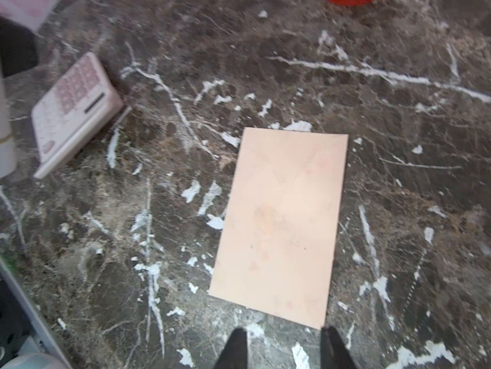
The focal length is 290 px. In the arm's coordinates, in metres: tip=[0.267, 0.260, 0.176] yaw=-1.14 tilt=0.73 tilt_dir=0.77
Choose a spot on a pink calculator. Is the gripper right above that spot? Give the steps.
Pink calculator: at (82, 102)
Going straight down, the gripper lands at: (337, 256)
Gap right in the image: about -0.307 m
Gap up in the image: about 0.166 m
Image right, in the arm's axes = (cos(yaw), sin(yaw)) = (cos(-1.14), sin(-1.14)) = (0.418, -0.909)
Image up, in the arm's axes = (-sin(yaw), cos(yaw)) = (0.909, 0.418)
Move = gap right * image right + gap up * image up = -0.307 * (0.418, -0.909) + 0.166 * (0.909, 0.418) = (0.023, 0.348) m
Target = tip + move = (0.267, 0.260) + (0.023, 0.348) = (0.290, 0.608) m
Distance to move = sqrt(0.023^2 + 0.348^2) = 0.349 m
Lined up (within 0.02 m)? 0.349 >= 0.02, so no
